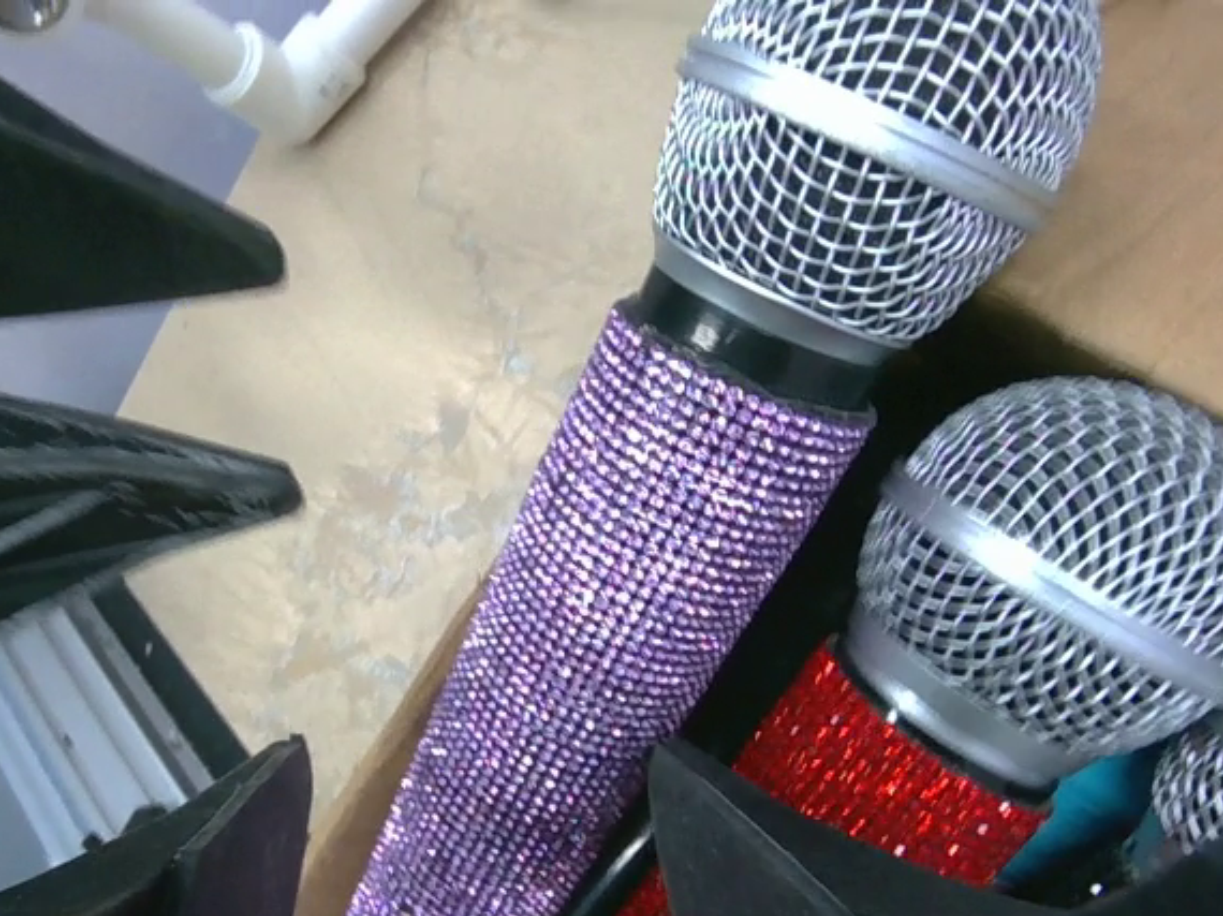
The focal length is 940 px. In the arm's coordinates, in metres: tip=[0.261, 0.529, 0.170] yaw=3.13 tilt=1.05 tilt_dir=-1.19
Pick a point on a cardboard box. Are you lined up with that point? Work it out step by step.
Cardboard box: pixel (1196, 284)
Where the gripper would land if it went straight down: (480, 755)
Gap right in the picture: about 0.100 m
Gap up in the picture: about 0.061 m
Picture right, in the arm's axes = (cos(yaw), sin(yaw)) = (cos(3.13), sin(3.13)) = (-1.000, 0.012)
Picture up, in the arm's axes = (-sin(yaw), cos(yaw)) = (-0.012, -1.000)
Move = gap right * picture right + gap up * picture up = 0.100 * (-1.000, 0.012) + 0.061 * (-0.012, -1.000) = (-0.101, -0.060) m
New position = tip + move = (0.261, 0.529) + (-0.101, -0.060) = (0.160, 0.469) m
Length of the move = sqrt((-0.101)^2 + (-0.060)^2) = 0.117 m
Lined up (within 0.02 m)? 0.117 >= 0.02, so no
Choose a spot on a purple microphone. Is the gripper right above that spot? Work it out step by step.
Purple microphone: pixel (878, 119)
Where the gripper would land if it went straight down: (480, 755)
Gap right in the picture: about 0.070 m
Gap up in the picture: about 0.072 m
Picture right, in the arm's axes = (cos(yaw), sin(yaw)) = (cos(3.13), sin(3.13)) = (-1.000, 0.012)
Picture up, in the arm's axes = (-sin(yaw), cos(yaw)) = (-0.012, -1.000)
Move = gap right * picture right + gap up * picture up = 0.070 * (-1.000, 0.012) + 0.072 * (-0.012, -1.000) = (-0.071, -0.071) m
New position = tip + move = (0.261, 0.529) + (-0.071, -0.071) = (0.190, 0.458) m
Length of the move = sqrt((-0.071)^2 + (-0.071)^2) = 0.100 m
Lined up (within 0.02 m)? 0.100 >= 0.02, so no
